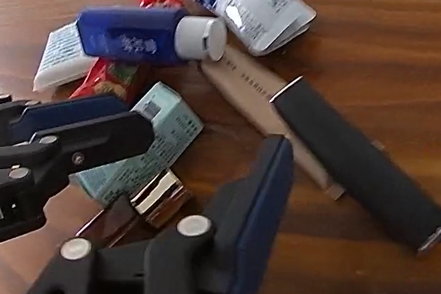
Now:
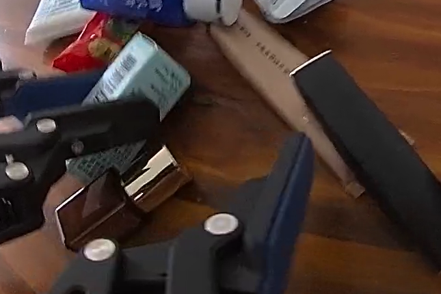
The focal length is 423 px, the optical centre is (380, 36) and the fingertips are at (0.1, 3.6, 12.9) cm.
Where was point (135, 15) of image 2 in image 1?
[133, 58]
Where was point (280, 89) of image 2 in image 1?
[264, 113]
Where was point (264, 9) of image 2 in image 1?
[246, 44]
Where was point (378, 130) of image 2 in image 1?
[349, 139]
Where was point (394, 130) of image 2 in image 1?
[364, 139]
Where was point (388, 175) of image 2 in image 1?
[364, 178]
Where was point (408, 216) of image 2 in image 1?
[385, 213]
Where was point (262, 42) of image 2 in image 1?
[247, 73]
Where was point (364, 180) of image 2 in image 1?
[343, 185]
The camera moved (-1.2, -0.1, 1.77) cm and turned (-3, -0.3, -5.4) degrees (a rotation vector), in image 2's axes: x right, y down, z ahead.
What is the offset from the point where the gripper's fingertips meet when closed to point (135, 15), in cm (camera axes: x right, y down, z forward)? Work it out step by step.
Match in image 1: (133, 58)
Lens distortion: too large to triangulate
Depth by eye ≈ 16.8 cm
Right of the camera ≈ -11.1 cm
Down from the camera ≈ -0.9 cm
From the fingertips = (right, down, depth) − fingertips = (-11.1, -0.9, 16.8) − (0.1, 3.6, 12.9) = (-11.2, -4.5, 3.9) cm
Between the fingers? no
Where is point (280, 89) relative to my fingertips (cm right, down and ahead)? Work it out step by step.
Match in image 1: (264, 113)
Lens distortion: too large to triangulate
Depth by eye ≈ 15.9 cm
Right of the camera = (x − centre x) × depth ÷ focal length = (280 − 380) × 15.9 ÷ 423 = -3.8 cm
Down from the camera = (y − centre y) × depth ÷ focal length = (89 − 36) × 15.9 ÷ 423 = 2.0 cm
From the fingertips = (right, down, depth) − fingertips = (-3.8, 2.0, 15.9) − (0.1, 3.6, 12.9) = (-3.9, -1.6, 3.0) cm
Between the fingers? no
